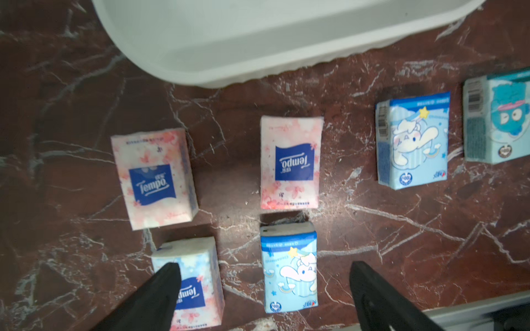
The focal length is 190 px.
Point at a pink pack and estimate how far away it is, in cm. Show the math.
Location: (151, 159)
Endpoints: (147, 132), (163, 225)
Apparent span = √((163 − 147)² + (225 − 132)²) = 94 px
Physical span ≈ 7.3 cm
Depth = focal length × physical span / apparent span = 190 × 7.3 / 94 = 14.8 cm
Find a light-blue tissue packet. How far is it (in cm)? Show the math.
Location: (413, 120)
Endpoints: (412, 97), (414, 185)
Apparent span = √((414 − 412)² + (185 − 97)²) = 88 px
Physical span ≈ 7.1 cm
Depth = focal length × physical span / apparent span = 190 × 7.1 / 88 = 15.3 cm
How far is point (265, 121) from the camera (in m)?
0.15
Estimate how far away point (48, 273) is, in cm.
18.9
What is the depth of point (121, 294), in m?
0.20
